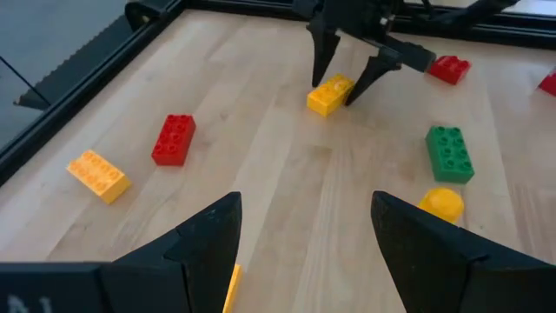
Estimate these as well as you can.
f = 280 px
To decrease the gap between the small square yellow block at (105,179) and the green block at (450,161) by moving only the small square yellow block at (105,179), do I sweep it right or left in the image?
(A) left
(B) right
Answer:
B
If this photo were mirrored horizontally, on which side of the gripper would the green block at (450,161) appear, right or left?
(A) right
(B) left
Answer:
B
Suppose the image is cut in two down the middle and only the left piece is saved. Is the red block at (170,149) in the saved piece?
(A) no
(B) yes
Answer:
B
